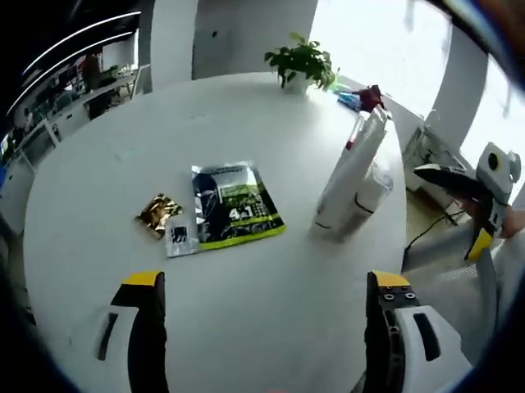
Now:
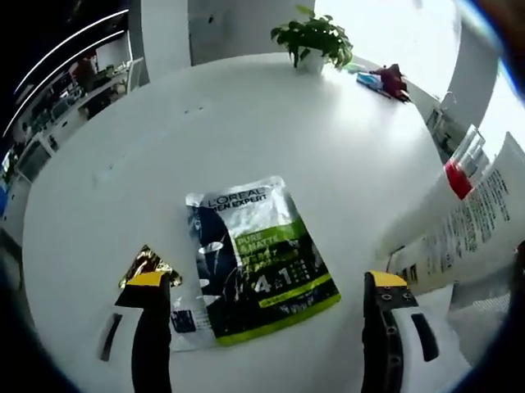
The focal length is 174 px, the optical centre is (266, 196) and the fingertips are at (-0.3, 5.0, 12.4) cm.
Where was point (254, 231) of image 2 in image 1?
[233, 186]
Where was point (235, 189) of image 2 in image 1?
[224, 165]
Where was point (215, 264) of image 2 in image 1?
[206, 201]
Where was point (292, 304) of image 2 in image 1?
[252, 226]
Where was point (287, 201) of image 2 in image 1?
[255, 173]
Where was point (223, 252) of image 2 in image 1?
[212, 196]
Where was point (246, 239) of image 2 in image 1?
[227, 190]
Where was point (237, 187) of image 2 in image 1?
[225, 164]
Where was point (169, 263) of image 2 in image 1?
[176, 202]
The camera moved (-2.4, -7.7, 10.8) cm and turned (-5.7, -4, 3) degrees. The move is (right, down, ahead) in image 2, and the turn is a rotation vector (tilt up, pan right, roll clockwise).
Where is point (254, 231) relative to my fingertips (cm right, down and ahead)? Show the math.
Same point in image 1: (233, 186)
Lens distortion: small
Corrected for the turn = (233, 186) rotated by (5.7, 4, -3) degrees = (244, 170)
Disparity in y = 170 - 231 = -61 px
Pixels from centre = 170 - 196 = -26 px
Depth = (focal length · move down - pixels from centre · move ahead) / disparity = (174 · (-7.7) - (-26) · 10.8) / (-61) = (-1339.8 - (-280.8)) / (-61) = -1059 / (-61) = 17.4 cm
Right of the camera = (x - centre x) · depth / focal length = (254 - 266) · 17.4 / 174 = -1.2 cm
Down from the camera = (y - centre y) · depth / focal length = (231 - 196) · 17.4 / 174 = 3.5 cm
From the fingertips = (right, down, depth) - fingertips = (-1.2, 3.5, 17.4) - (-0.3, 5.0, 12.4) = (-0.9, -1.5, 5.0) cm
Between the fingers? no
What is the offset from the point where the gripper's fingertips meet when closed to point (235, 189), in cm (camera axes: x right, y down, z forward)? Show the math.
Same point in image 1: (224, 165)
Lens distortion: small
Corrected for the turn = (224, 165) rotated by (5.7, 4, -3) degrees = (234, 149)
Disparity in y = 149 - 189 = -40 px
Pixels from centre = 149 - 196 = -47 px
Depth = (focal length · move down - pixels from centre · move ahead) / disparity = (174 · (-7.7) - (-47) · 10.8) / (-40) = (-1339.8 - (-507.6)) / (-40) = -832.2 / (-40) = 20.8 cm
Right of the camera = (x - centre x) · depth / focal length = (235 - 266) · 20.8 / 174 = -3.7 cm
Down from the camera = (y - centre y) · depth / focal length = (189 - 196) · 20.8 / 174 = -0.8 cm
From the fingertips = (right, down, depth) - fingertips = (-3.7, -0.8, 20.8) - (-0.3, 5.0, 12.4) = (-3.4, -5.8, 8.4) cm
Between the fingers? no
